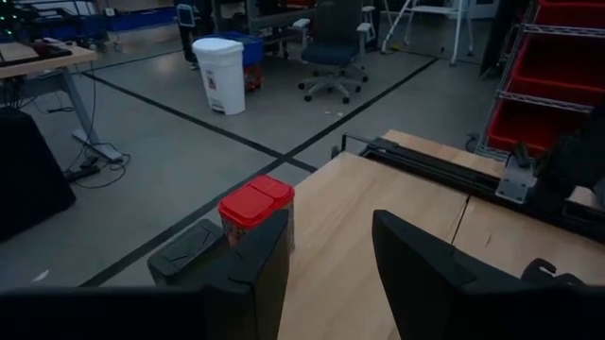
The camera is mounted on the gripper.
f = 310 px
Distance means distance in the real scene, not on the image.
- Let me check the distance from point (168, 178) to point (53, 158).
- 0.62m.
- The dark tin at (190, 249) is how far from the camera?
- 0.23m.
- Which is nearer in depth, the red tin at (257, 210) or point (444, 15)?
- The red tin at (257, 210).
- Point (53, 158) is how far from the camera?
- 1.65m.
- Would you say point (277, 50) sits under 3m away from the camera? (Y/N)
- N.
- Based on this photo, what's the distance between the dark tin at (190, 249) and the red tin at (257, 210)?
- 0.06m.
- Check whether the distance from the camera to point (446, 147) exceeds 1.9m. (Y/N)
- N.
